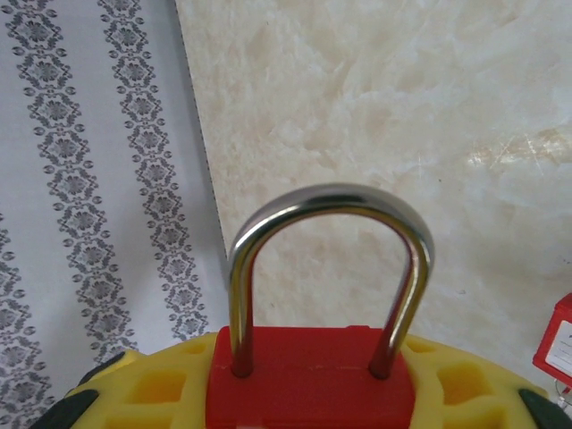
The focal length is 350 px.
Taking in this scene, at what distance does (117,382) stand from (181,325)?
25.57 inches

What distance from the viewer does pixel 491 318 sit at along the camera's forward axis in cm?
24.4

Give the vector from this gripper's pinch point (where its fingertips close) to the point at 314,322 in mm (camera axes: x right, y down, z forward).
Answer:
(34, 93, 341)

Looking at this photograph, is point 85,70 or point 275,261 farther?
point 85,70

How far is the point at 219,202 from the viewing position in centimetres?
60.0

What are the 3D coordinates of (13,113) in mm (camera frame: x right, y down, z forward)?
(-410, -159, 524)

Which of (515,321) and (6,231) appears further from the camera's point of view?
(6,231)

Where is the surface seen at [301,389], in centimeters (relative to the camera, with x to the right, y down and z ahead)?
(0.3, 3.1, 6.4)

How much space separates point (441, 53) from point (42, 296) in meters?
0.622

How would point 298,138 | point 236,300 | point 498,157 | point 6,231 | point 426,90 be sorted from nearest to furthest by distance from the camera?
1. point 236,300
2. point 498,157
3. point 426,90
4. point 298,138
5. point 6,231

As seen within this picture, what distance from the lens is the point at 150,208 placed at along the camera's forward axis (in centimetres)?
63.4

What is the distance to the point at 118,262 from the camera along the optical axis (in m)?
0.605

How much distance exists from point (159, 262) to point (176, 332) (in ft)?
0.452

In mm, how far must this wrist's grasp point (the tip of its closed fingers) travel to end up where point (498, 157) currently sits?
195

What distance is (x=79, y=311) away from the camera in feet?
1.879

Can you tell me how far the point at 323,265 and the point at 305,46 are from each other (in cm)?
22.7

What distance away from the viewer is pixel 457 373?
0.233 ft

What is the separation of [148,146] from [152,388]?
62.7 cm

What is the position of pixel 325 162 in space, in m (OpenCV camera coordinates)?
(0.039, -0.056, 0.352)

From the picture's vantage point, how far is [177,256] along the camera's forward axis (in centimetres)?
66.1

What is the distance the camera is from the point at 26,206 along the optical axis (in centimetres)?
53.3

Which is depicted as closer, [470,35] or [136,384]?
[136,384]

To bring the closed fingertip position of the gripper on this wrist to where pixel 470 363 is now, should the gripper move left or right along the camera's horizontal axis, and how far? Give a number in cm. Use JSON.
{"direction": "right", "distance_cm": 3.7}

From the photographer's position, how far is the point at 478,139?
0.739 ft

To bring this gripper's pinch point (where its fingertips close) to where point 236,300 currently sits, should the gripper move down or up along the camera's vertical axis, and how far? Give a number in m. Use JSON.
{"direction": "up", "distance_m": 0.021}

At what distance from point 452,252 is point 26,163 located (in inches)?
23.57

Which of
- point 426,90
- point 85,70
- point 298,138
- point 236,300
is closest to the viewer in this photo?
point 236,300
